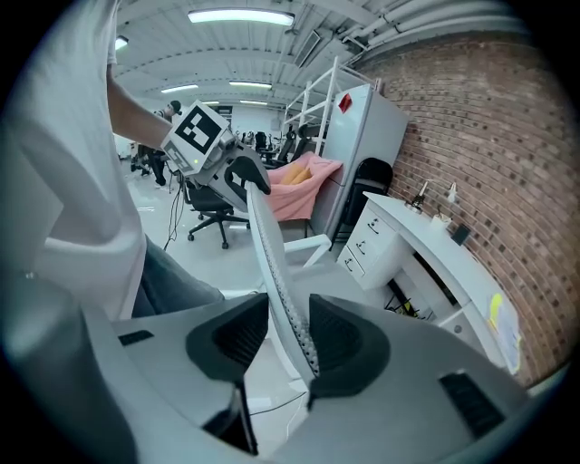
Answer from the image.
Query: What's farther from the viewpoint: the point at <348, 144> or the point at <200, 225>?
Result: The point at <200, 225> lies farther out.
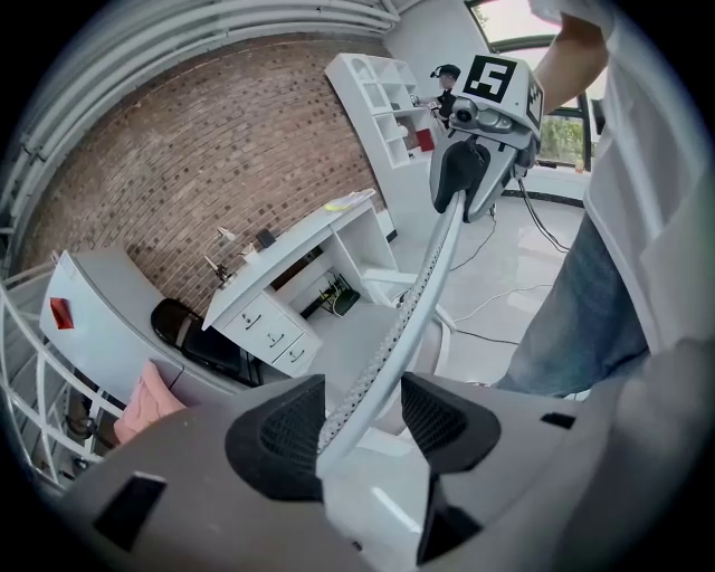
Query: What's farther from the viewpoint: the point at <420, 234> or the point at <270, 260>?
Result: The point at <420, 234> lies farther out.
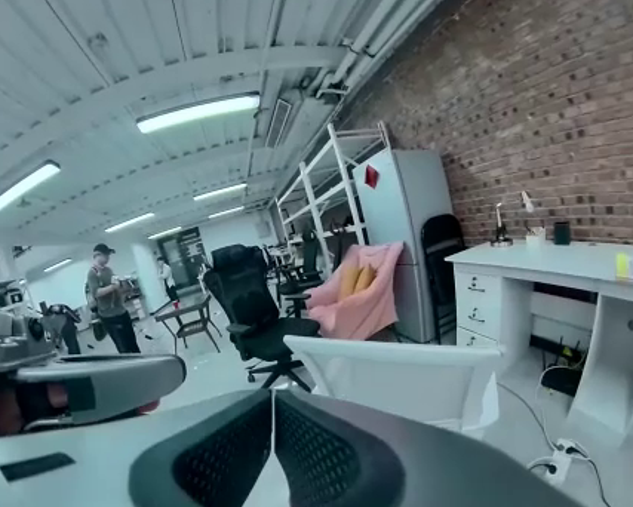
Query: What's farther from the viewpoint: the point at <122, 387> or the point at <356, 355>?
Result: The point at <356, 355> lies farther out.
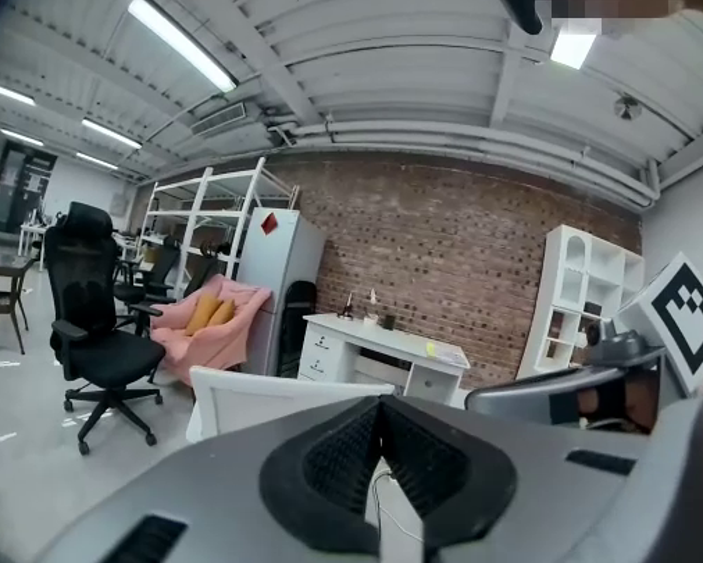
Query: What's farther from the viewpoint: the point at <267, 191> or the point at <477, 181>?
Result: The point at <267, 191> lies farther out.
